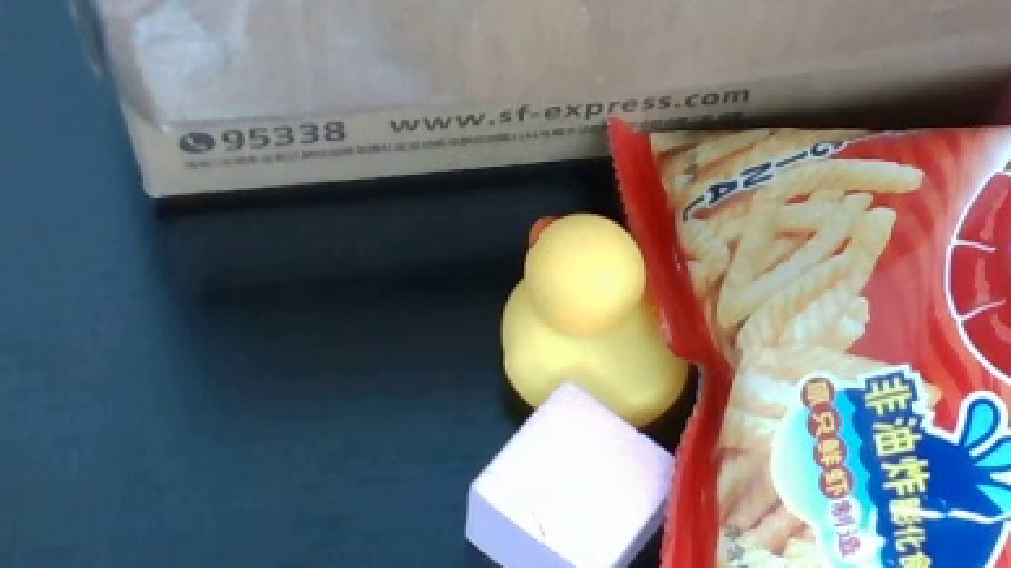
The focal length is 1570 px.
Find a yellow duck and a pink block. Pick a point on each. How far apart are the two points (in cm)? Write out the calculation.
Yellow duck: pixel (579, 321), depth ≈ 38.7 cm
Pink block: pixel (569, 501), depth ≈ 36.2 cm
Gap across the image ≈ 4.3 cm
Depth gap = 38.7 - 36.2 = 2.5 cm
Total distance = √(gap across the image² + depth gap²) = √(4.3² + 2.5²) = 5.0 cm
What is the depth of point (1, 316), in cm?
40.2
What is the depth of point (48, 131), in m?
0.428
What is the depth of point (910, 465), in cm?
33.2
